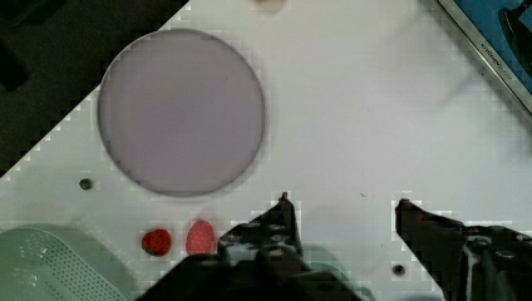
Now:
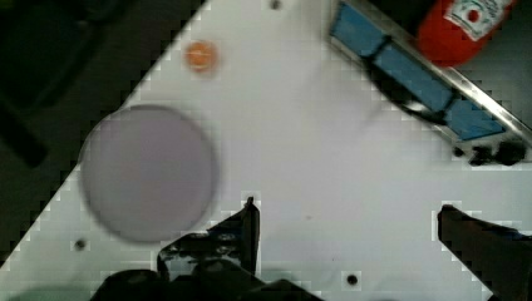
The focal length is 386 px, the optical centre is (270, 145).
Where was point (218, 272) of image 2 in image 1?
on the gripper
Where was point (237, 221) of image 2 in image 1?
on the gripper
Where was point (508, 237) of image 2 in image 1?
on the gripper
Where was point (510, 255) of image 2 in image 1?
on the gripper
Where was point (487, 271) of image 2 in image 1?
on the gripper
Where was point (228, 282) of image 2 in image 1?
on the gripper
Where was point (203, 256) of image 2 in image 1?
on the gripper
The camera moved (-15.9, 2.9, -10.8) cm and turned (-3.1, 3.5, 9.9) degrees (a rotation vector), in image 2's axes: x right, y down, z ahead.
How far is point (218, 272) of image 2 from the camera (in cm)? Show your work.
In image 1: it moves with the camera, so can't triangulate
Estimated depth: about 9.9 cm
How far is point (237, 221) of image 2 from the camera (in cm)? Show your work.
In image 1: it moves with the camera, so can't triangulate
Estimated depth: about 13.7 cm
